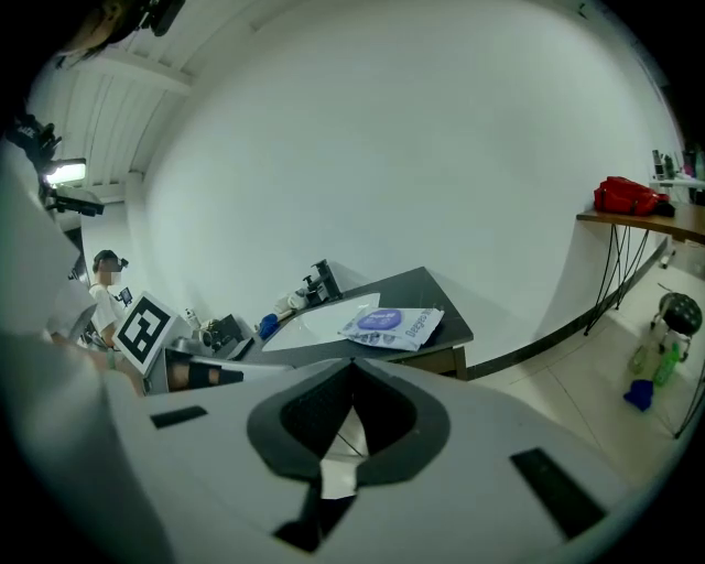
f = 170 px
pack pixel	(390, 322)
